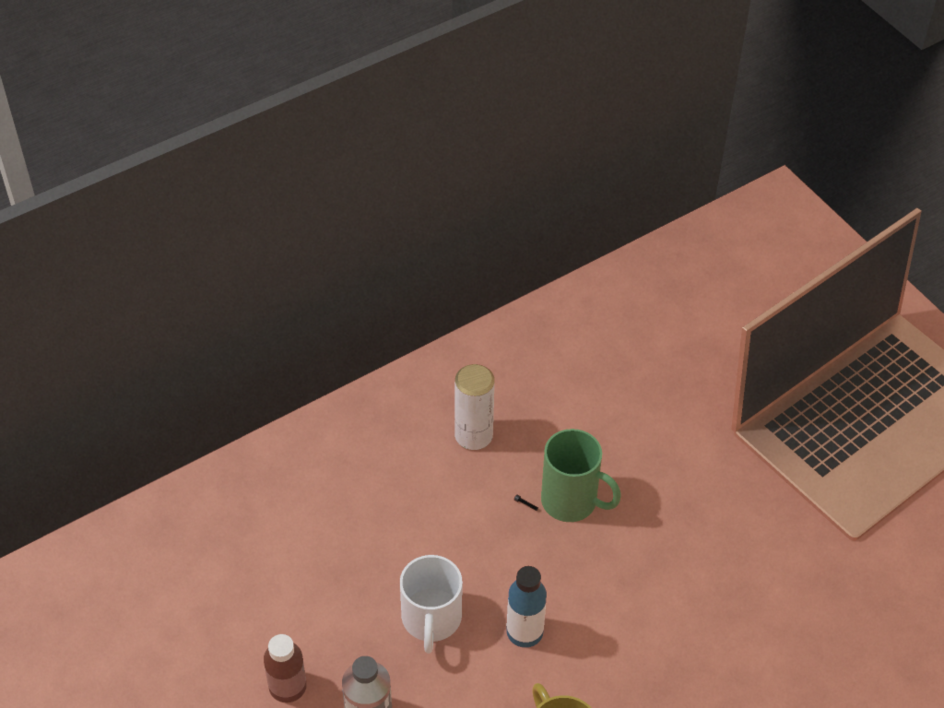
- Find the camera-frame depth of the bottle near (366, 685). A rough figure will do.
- 6 feet.
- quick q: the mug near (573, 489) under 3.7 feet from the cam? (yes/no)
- No.
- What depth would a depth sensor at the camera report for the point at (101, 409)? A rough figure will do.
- 8 feet.
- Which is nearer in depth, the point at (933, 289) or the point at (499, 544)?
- The point at (499, 544).
